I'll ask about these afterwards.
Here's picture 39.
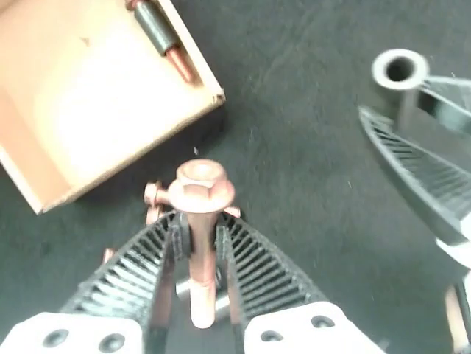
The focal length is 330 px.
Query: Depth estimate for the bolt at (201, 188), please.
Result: 0.115 m
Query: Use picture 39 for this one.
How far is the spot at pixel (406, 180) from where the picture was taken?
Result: 0.136 m
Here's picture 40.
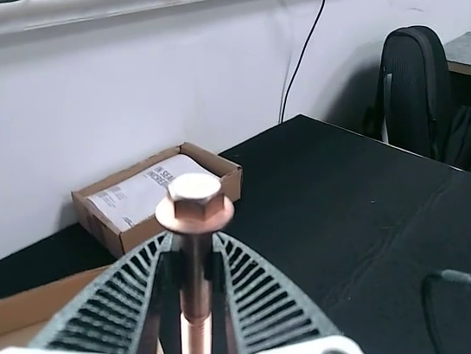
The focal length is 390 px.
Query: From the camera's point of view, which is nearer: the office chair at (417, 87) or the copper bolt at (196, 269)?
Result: the copper bolt
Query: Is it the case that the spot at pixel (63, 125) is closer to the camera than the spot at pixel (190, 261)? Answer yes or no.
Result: no
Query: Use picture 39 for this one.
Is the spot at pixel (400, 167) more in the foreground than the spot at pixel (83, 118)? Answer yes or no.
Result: yes
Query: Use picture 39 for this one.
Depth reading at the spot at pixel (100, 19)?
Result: 0.238 m
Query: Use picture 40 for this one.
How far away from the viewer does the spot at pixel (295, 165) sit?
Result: 0.660 m
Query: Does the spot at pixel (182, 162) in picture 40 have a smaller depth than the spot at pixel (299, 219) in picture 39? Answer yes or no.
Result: no
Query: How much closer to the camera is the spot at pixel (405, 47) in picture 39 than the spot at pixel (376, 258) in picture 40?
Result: 0.247 m
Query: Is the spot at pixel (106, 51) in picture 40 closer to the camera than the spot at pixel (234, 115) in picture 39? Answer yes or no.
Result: no
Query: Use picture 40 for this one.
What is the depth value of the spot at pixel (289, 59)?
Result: 0.779 m
